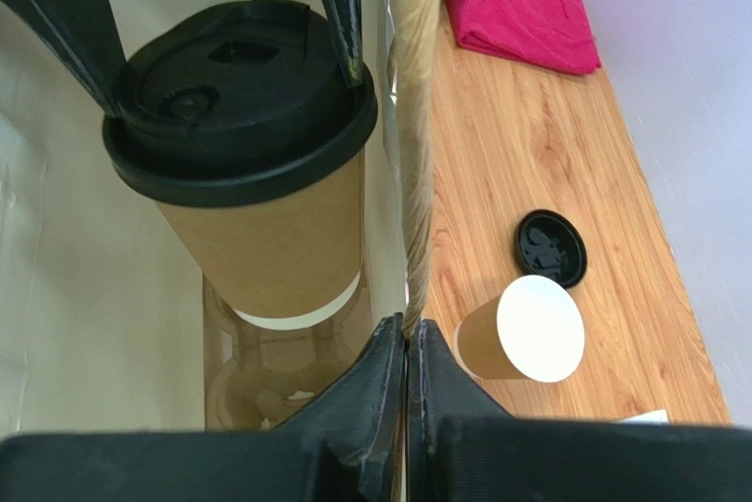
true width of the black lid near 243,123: 7.4 cm
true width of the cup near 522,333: 10.9 cm
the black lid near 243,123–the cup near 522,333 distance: 33.7 cm
